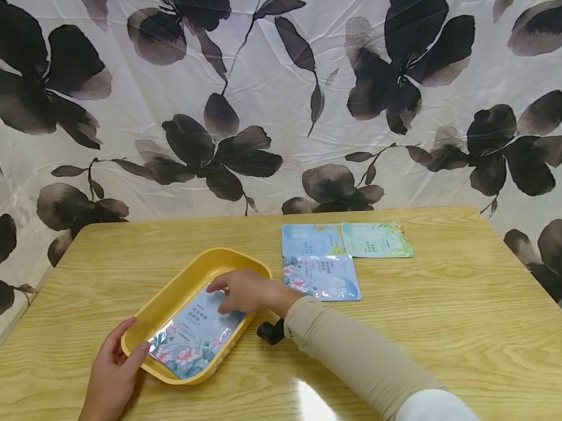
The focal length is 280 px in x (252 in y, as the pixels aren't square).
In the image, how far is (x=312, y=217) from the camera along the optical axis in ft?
2.358

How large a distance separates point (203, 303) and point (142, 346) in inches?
4.97

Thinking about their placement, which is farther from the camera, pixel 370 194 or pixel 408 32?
pixel 370 194

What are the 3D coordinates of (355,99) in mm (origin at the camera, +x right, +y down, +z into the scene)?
(141, -233, 534)

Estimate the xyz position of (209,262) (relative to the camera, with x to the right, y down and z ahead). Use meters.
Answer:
(-0.152, 0.124, 0.616)

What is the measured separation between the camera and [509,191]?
2.000 feet

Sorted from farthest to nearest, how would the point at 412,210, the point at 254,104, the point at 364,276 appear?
the point at 412,210 → the point at 364,276 → the point at 254,104

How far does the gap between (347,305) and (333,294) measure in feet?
0.110

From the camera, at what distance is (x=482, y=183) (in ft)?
2.175

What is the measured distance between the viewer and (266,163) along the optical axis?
2.028ft

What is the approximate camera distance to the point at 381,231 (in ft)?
2.195

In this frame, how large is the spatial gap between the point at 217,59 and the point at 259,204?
35.5 centimetres

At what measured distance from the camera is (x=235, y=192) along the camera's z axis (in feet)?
2.210

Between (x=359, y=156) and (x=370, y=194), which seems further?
(x=370, y=194)

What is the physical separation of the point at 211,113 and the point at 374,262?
46.9cm

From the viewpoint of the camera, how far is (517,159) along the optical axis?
22.83 inches

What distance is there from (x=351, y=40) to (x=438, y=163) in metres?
0.361

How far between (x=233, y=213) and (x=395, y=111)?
445 millimetres

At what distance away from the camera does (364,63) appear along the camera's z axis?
0.491m

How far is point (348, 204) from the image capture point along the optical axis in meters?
0.717

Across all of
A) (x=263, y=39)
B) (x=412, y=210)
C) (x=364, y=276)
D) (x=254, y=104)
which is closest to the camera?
(x=263, y=39)

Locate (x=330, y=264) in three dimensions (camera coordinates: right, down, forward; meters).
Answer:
(0.105, 0.127, 0.602)

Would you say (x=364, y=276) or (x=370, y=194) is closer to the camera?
(x=364, y=276)
